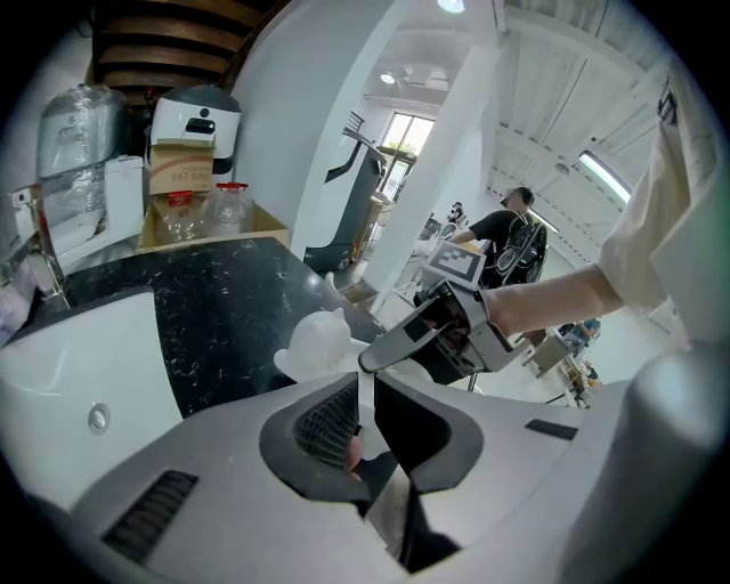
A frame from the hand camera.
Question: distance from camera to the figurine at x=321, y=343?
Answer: Somewhere near 16.2cm.

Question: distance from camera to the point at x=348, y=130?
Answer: Somewhere near 81.1cm.

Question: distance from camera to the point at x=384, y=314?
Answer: Somewhere near 181.0cm.

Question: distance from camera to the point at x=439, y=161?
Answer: Somewhere near 101.0cm.

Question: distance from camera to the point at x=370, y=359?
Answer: Somewhere near 16.0cm.

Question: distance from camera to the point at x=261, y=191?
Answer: Somewhere near 77.2cm.

